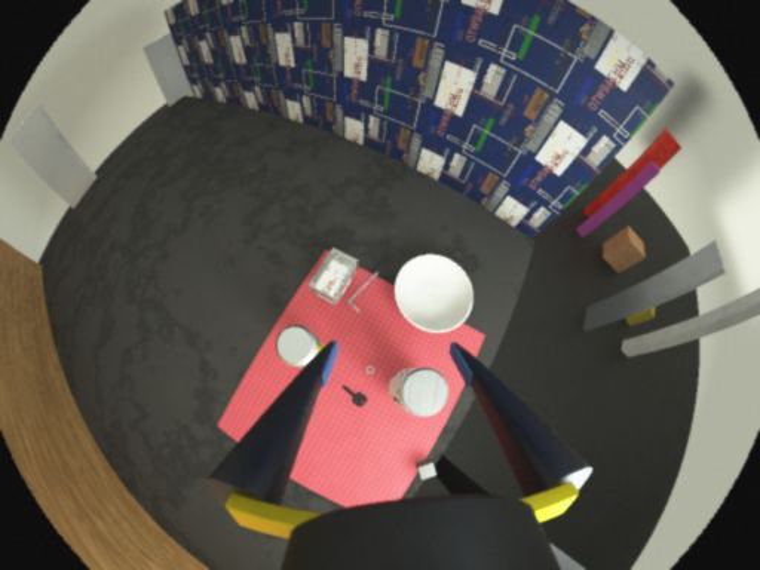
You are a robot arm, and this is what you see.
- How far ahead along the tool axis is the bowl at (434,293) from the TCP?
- approximately 30.8 cm
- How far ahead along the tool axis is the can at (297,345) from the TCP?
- approximately 12.1 cm
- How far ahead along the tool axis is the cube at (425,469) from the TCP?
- approximately 12.0 cm
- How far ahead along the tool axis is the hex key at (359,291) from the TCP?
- approximately 29.8 cm
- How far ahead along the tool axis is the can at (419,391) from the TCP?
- approximately 11.4 cm
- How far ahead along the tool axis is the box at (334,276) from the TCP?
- approximately 26.8 cm
